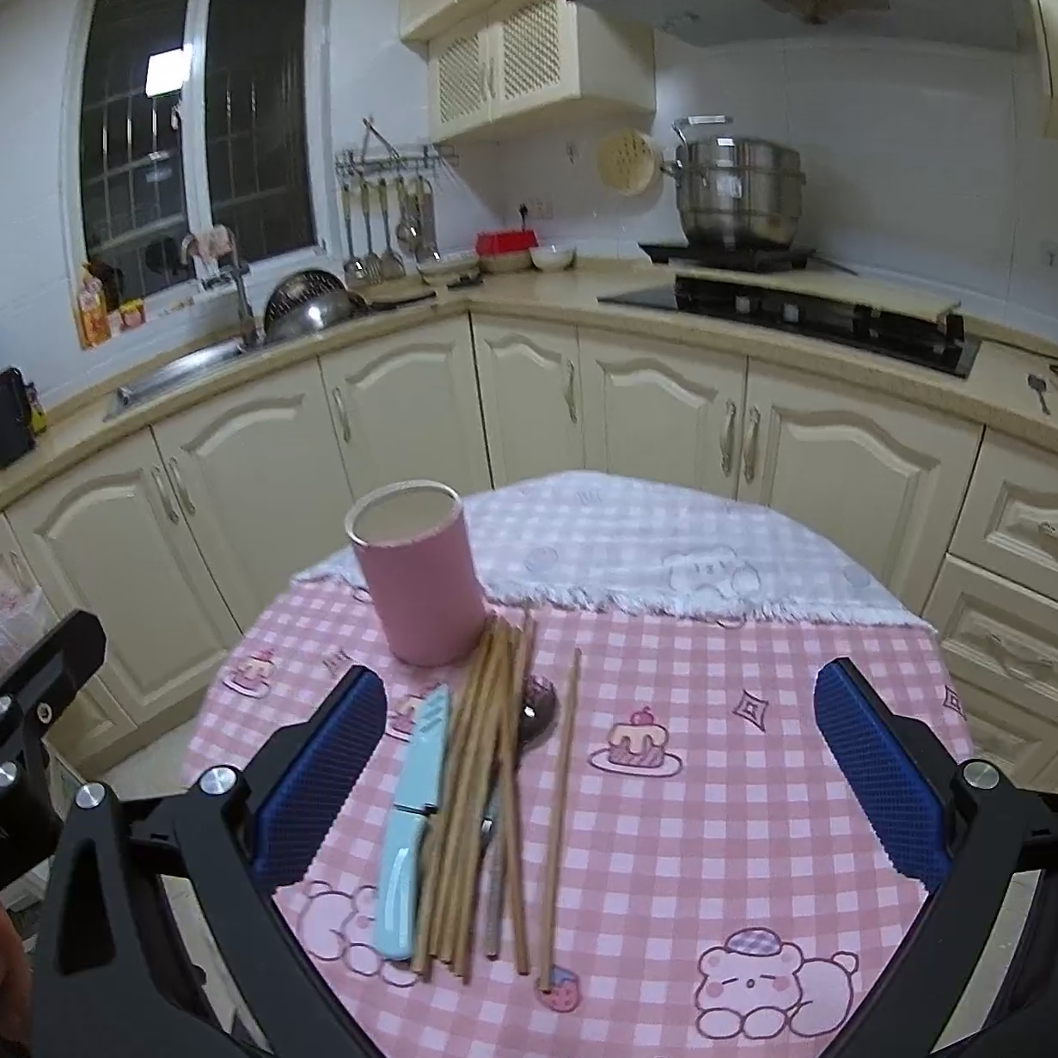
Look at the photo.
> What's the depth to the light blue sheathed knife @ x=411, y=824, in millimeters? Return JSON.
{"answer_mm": 245}
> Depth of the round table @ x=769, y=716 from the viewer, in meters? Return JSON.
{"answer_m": 0.32}
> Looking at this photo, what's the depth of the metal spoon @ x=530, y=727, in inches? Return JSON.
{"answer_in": 12}
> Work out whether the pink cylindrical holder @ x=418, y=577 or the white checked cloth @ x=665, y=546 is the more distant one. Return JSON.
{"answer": "white checked cloth"}
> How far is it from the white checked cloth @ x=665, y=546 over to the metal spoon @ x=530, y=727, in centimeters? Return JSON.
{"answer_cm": 22}
